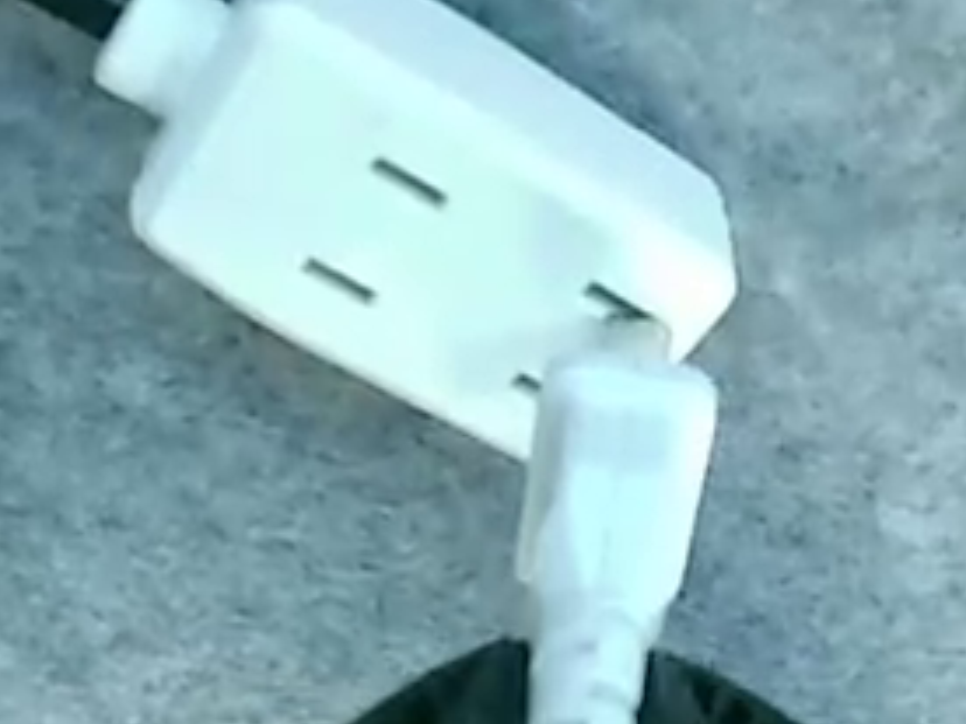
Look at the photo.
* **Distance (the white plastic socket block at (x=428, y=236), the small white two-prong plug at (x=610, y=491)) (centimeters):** 3.4
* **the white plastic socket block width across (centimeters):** 3.5
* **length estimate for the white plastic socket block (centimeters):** 5.2
